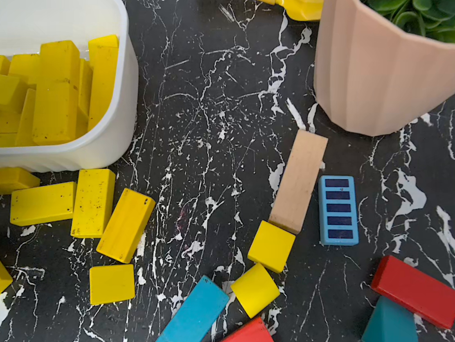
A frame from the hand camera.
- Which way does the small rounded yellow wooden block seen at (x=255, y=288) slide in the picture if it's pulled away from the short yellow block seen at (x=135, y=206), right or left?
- right
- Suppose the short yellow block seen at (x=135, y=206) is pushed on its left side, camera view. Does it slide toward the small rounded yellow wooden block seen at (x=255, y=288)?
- yes
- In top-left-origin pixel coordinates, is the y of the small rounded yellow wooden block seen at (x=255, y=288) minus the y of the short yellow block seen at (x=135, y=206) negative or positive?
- positive
